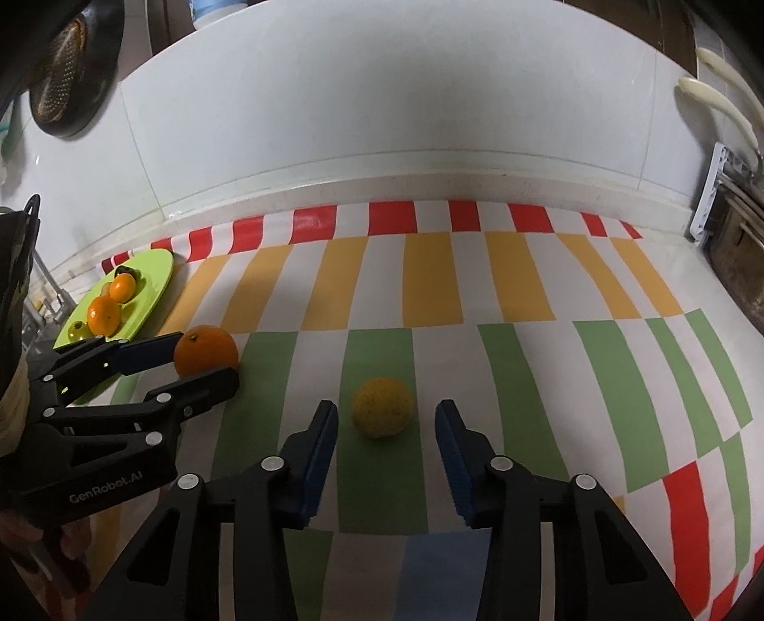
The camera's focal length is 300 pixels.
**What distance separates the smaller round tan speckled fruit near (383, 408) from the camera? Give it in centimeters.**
12.1

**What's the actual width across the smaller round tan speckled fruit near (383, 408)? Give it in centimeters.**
2.6

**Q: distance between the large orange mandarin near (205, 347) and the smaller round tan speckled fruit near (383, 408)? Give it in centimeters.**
10.4

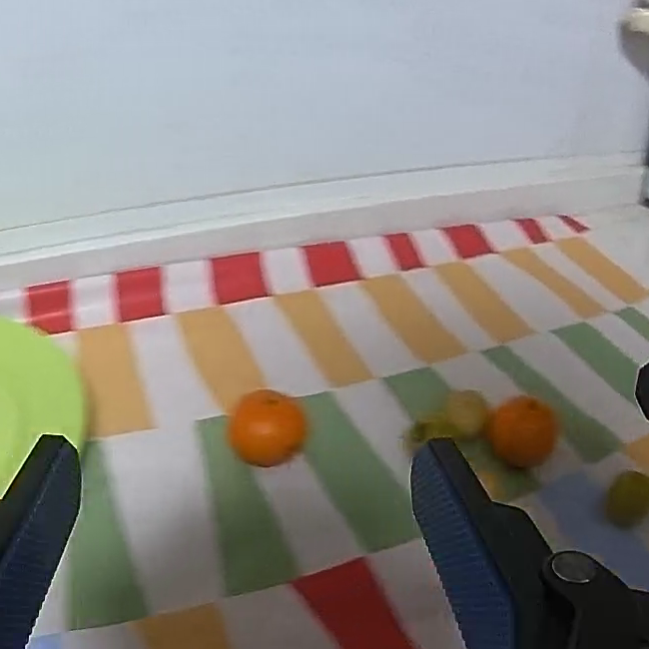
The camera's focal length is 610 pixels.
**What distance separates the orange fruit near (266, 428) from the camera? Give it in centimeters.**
29.9

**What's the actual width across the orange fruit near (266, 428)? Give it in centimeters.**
3.9

